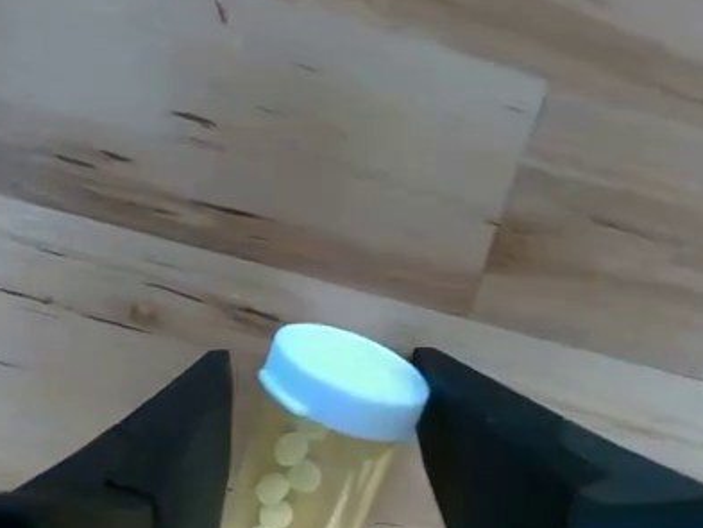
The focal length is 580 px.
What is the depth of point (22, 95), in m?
0.096
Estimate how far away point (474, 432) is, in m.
0.080
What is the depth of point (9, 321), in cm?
10.5
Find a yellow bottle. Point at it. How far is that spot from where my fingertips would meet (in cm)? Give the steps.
Where the fingertips would meet: at (332, 371), depth ≈ 10.9 cm
Yellow bottle: at (338, 408), depth ≈ 8.7 cm
Forward = object depth - fingertip depth = 8.7 - 10.9 = -2.2 cm
Right of the fingertips ≈ -0.1 cm
Down from the fingertips ≈ 0.2 cm
Total distance = √(forward² + right² + down²) = √((-2.2)² + (-0.1)² + 0.2²) = 2.2 cm
